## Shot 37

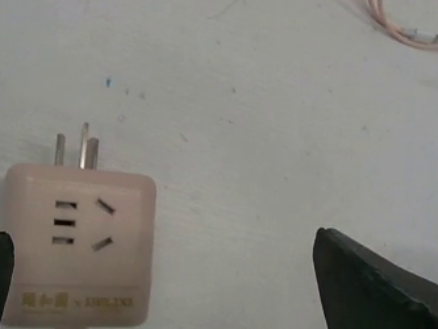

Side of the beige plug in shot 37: left.
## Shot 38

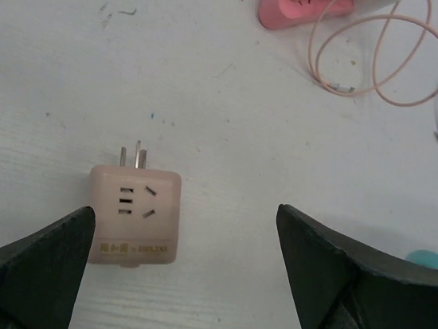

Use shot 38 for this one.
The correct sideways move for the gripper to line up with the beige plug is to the left.
